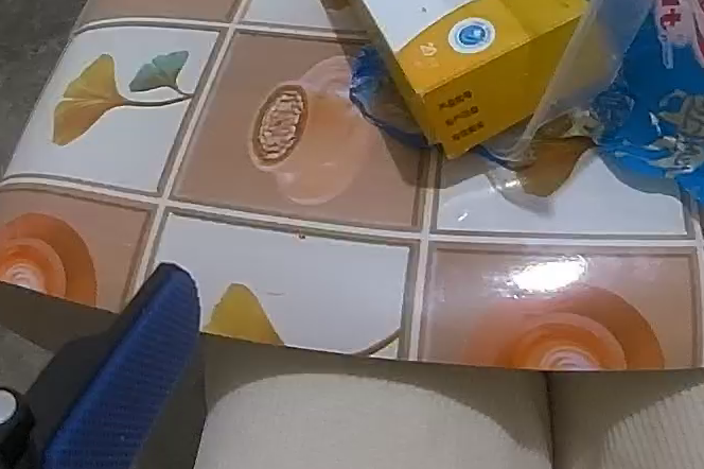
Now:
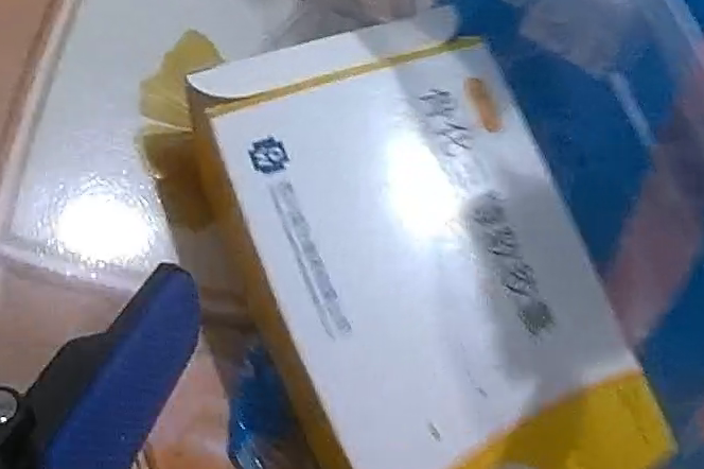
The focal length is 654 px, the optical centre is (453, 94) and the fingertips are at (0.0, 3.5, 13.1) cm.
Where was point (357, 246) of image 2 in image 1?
out of view
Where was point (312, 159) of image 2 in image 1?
out of view
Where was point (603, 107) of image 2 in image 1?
out of view
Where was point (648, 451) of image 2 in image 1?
[568, 11]
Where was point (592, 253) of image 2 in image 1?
out of view
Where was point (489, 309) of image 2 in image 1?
out of view
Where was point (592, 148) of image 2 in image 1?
out of view
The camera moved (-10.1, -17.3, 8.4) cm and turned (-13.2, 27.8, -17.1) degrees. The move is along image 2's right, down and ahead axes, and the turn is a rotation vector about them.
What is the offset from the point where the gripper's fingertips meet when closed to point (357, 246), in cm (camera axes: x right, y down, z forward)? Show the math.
In image 1: out of view, so can't triangulate
Estimated depth ~ 13.3 cm
Right of the camera = (x - centre x) * depth / focal length = (357 - 453) * 13.3 / 654 = -2.0 cm
Down from the camera = (y - centre y) * depth / focal length = (246 - 94) * 13.3 / 654 = 3.1 cm
From the fingertips = (right, down, depth) - fingertips = (-2.0, 3.1, 13.3) - (0.0, 3.5, 13.1) = (-2.0, -0.4, 0.2) cm
Is that point where the fingertips would close? yes
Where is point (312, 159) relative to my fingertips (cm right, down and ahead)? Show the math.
In image 1: out of view, so can't triangulate
Estimated depth ~ 13.7 cm
Right of the camera = (x - centre x) * depth / focal length = (312 - 453) * 13.7 / 654 = -3.0 cm
Down from the camera = (y - centre y) * depth / focal length = (159 - 94) * 13.7 / 654 = 1.4 cm
From the fingertips = (right, down, depth) - fingertips = (-3.0, 1.4, 13.7) - (0.0, 3.5, 13.1) = (-3.0, -2.1, 0.6) cm
Is that point where the fingertips would close? no
